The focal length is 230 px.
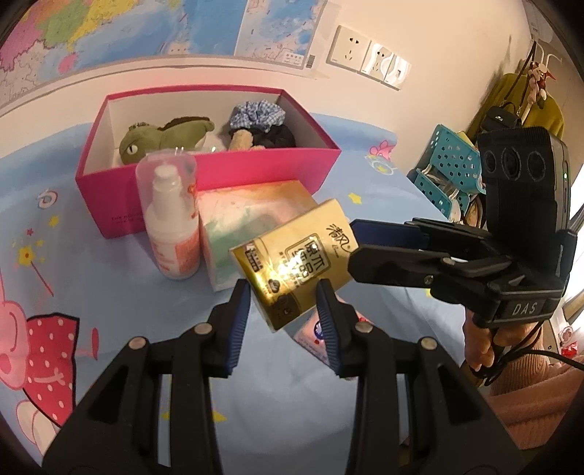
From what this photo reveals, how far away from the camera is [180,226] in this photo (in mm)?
150

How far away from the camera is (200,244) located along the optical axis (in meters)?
0.20

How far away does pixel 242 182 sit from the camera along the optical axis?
22.9cm

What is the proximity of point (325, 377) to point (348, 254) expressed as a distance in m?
0.12

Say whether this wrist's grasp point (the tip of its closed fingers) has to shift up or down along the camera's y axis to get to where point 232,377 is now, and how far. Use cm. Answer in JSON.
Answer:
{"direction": "down", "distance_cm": 8.6}

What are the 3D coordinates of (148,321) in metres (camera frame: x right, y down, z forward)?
(-0.120, 0.081, 0.162)

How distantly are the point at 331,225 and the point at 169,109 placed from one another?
29.6 centimetres

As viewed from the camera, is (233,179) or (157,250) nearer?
(157,250)

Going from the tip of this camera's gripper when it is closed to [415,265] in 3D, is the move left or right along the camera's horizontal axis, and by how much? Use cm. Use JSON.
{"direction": "right", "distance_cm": 6.2}

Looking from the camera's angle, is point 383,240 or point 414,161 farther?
point 414,161

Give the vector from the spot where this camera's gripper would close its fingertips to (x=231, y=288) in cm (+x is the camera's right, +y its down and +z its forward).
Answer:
(-4.9, 2.0, 7.7)

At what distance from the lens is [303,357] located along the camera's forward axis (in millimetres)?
180

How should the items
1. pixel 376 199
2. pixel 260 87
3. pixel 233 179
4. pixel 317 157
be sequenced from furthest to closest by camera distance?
pixel 376 199 → pixel 260 87 → pixel 317 157 → pixel 233 179

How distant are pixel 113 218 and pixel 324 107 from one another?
0.44 m

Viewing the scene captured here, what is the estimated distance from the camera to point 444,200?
0.69 metres

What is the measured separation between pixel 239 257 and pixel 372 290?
0.630 ft

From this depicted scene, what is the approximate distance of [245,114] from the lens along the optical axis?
0.30 m

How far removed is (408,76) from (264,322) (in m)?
0.64

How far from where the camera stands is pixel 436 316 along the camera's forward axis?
243 mm

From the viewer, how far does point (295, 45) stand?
0.29 meters

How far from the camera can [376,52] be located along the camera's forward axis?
0.34 m

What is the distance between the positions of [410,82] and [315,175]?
0.48 m

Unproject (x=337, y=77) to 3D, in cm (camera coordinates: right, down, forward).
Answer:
(11.0, -31.4, 37.3)

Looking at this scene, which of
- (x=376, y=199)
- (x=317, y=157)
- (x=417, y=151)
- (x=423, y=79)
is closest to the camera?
(x=317, y=157)

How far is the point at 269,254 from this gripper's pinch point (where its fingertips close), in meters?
0.03

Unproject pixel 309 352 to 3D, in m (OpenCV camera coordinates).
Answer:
(0.024, 0.111, 0.184)
